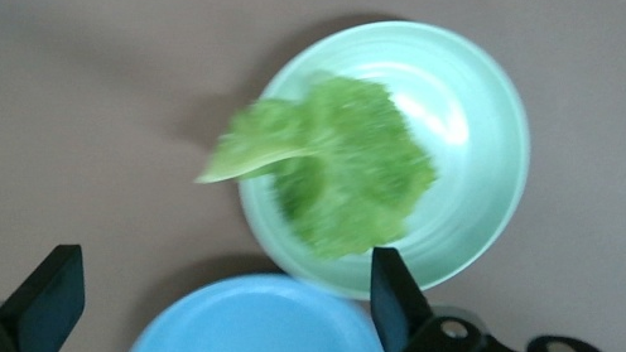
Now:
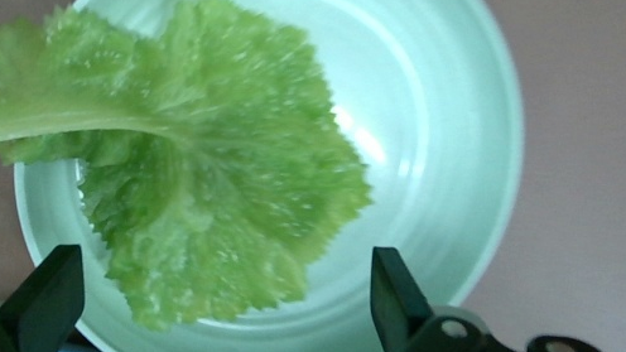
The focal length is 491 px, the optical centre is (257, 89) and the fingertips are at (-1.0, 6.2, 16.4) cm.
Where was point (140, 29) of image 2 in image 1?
[296, 99]
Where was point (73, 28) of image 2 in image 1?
[266, 109]
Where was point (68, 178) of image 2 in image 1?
[267, 183]
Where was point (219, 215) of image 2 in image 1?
[349, 195]
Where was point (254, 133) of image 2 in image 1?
[363, 147]
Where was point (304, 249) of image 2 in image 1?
[399, 209]
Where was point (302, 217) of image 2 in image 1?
[395, 191]
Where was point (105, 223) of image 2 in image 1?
[289, 205]
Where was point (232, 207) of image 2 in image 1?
[356, 190]
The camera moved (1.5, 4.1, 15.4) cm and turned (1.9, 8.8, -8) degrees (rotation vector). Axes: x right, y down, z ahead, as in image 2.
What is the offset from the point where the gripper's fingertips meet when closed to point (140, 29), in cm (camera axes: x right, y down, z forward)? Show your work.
In image 1: (296, 99)
Lens distortion: small
With the camera's turn undone = (296, 99) rotated by (-1.9, -8.8, 8) degrees = (218, 115)
Parallax in y = 115 - 29 = 86 px
Pixels from centre = 115 - 89 = 26 px
Depth = (focal length * move down - pixels from centre * move ahead) / parallax = (491 * 4.1 - 26 * 15.4) / 86 = (2013.1 - 400.4) / 86 = 1612.7 / 86 = 18.8 cm
Right of the camera = (x - centre x) * depth / focal length = (140 - 257) * 18.8 / 491 = -4.5 cm
Down from the camera = (y - centre y) * depth / focal length = (29 - 89) * 18.8 / 491 = -2.3 cm
Offset = (right, down, depth) - fingertips = (-4.5, -2.3, 18.8) - (-1.0, 6.2, 16.4) = (-3.5, -8.5, 2.4) cm
Between the fingers? no
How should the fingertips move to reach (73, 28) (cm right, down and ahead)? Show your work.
In image 1: (266, 109)
Lens distortion: small
With the camera's turn undone = (266, 109) rotated by (-1.9, -8.8, 8) degrees = (186, 121)
Parallax in x = 186 - 73 = 113 px
Pixels from centre = 186 - 257 = -71 px
Depth = (focal length * move right - pixels from centre * move ahead) / parallax = (491 * 1.5 - (-71) * 15.4) / 113 = (736.5 - (-1093.4)) / 113 = 1829.9 / 113 = 16.2 cm
Right of the camera = (x - centre x) * depth / focal length = (73 - 257) * 16.2 / 491 = -6.1 cm
Down from the camera = (y - centre y) * depth / focal length = (28 - 89) * 16.2 / 491 = -2.0 cm
Offset = (right, down, depth) - fingertips = (-6.1, -2.0, 16.2) - (-1.0, 6.2, 16.4) = (-5.1, -8.2, -0.2) cm
Between the fingers? no
